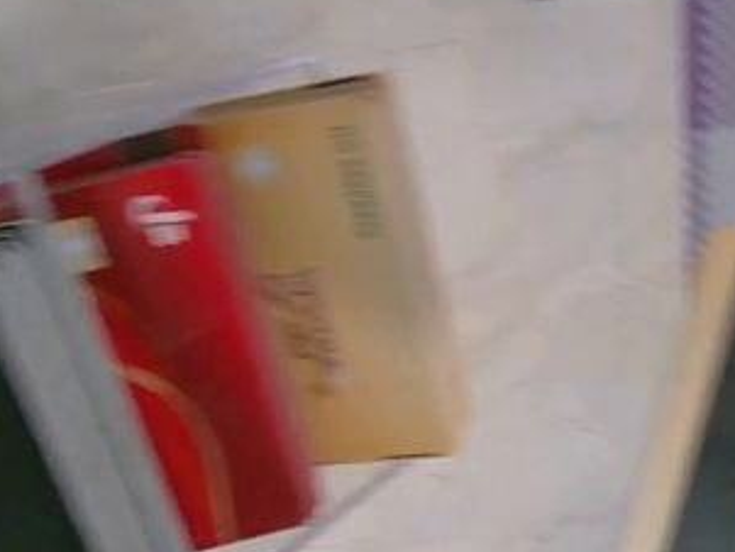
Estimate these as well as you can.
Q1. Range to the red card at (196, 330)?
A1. 193 millimetres.

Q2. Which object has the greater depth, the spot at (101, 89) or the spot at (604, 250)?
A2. The spot at (604, 250).

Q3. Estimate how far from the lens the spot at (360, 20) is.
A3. 316 millimetres.

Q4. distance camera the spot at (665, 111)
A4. 524 millimetres.

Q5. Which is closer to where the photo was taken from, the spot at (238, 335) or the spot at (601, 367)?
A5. The spot at (238, 335).

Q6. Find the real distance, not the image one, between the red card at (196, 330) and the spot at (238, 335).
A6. 8 millimetres.

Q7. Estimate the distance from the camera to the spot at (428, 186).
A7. 349 millimetres.

